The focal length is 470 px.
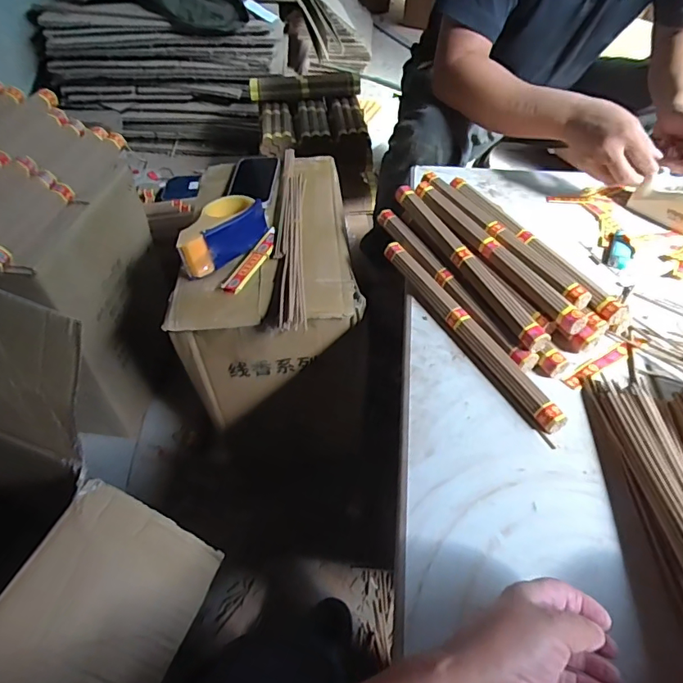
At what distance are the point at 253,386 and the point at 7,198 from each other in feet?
1.42

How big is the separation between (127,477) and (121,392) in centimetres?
16.8

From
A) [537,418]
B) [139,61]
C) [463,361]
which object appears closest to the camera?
[537,418]

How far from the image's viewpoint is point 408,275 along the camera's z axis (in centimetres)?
62.7

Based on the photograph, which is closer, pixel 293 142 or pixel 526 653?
pixel 526 653

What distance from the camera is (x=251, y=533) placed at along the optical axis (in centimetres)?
84.3

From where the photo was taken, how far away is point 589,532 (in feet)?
1.35

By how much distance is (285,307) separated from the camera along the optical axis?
619 millimetres

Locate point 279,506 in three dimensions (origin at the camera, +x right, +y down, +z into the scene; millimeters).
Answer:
(-112, 299, 859)

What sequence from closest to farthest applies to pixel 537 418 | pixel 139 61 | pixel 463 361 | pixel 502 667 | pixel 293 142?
pixel 502 667, pixel 537 418, pixel 463 361, pixel 293 142, pixel 139 61

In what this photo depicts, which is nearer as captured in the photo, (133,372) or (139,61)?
(133,372)

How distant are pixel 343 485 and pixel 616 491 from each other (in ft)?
1.76

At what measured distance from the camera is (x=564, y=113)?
27.31 inches

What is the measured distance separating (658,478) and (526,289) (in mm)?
237

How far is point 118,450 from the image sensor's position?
0.92 metres

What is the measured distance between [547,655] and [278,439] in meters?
0.66

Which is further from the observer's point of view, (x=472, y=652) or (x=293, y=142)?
(x=293, y=142)

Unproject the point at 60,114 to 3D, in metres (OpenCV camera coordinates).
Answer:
(-0.475, -0.384, 0.801)

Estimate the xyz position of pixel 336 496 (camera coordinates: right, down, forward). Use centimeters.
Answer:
(-0.8, 29.0, 88.6)

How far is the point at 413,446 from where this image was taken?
0.47 meters

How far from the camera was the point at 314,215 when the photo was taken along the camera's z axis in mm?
775

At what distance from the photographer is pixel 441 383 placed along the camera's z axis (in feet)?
1.72

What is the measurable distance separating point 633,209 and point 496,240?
27.6cm
